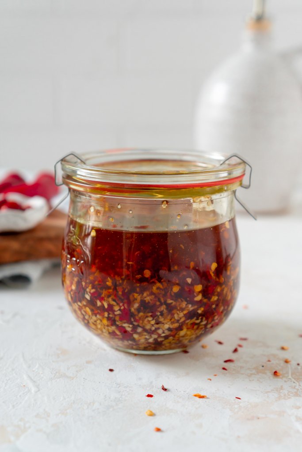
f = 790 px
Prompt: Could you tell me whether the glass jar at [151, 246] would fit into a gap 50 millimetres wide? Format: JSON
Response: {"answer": false}

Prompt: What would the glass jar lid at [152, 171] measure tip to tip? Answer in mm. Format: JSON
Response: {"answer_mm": 70}

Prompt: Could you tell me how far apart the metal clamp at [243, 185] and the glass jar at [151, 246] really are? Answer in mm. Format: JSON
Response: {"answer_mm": 59}

